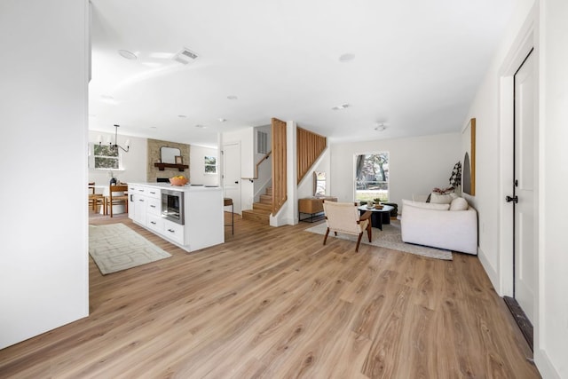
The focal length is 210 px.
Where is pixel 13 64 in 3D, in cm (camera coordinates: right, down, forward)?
(-175, -81, 139)

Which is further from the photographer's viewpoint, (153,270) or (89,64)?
(153,270)

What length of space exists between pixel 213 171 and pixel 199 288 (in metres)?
8.34

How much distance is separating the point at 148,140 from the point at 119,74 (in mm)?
5579

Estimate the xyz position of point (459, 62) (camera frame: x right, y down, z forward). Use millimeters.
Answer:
(2083, -1508, 2543)

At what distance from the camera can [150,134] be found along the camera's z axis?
702 centimetres

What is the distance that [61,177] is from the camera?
1569mm

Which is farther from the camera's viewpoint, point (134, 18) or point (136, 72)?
point (136, 72)

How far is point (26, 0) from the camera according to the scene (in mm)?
1431

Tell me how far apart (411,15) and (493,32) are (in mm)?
935

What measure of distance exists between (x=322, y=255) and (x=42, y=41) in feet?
11.2

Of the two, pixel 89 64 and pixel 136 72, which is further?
pixel 136 72

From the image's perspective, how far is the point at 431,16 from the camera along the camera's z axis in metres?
1.81

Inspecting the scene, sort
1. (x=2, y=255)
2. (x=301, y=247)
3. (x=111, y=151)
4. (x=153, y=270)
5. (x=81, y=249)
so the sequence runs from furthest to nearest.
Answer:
(x=111, y=151), (x=301, y=247), (x=153, y=270), (x=81, y=249), (x=2, y=255)

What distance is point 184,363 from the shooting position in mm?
1273

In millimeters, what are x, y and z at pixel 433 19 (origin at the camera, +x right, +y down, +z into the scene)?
(1294, -1467, 1852)

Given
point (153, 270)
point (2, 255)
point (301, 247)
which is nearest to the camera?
point (2, 255)

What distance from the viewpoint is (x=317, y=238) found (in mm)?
4008

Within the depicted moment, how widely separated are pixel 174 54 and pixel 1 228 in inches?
84.4

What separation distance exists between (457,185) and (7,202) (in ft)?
25.0

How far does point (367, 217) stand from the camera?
139 inches

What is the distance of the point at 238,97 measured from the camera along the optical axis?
3.70 metres

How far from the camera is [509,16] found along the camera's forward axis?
181 cm
